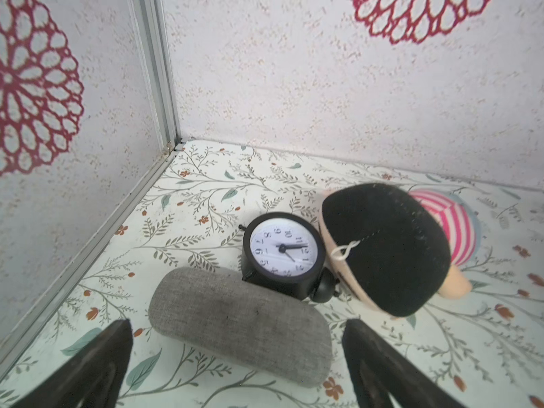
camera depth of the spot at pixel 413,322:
0.241 metres
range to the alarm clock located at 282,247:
0.243 metres
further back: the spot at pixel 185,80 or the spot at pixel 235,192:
the spot at pixel 185,80
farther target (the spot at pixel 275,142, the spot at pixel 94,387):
the spot at pixel 275,142
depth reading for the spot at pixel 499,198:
0.384 metres
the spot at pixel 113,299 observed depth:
0.220 metres
